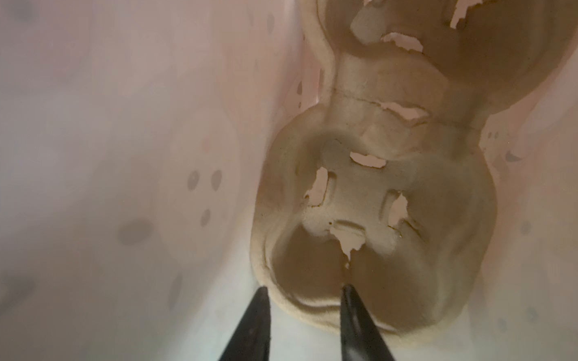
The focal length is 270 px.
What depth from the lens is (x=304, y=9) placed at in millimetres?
117

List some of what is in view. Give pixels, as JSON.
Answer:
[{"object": "carrier", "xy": [375, 187]}]

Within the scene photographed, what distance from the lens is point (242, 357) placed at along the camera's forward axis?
70 mm

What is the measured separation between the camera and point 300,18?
0.123 meters

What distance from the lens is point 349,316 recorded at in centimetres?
8.1

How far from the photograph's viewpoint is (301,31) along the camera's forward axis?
0.131 m

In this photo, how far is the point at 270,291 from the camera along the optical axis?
0.484ft
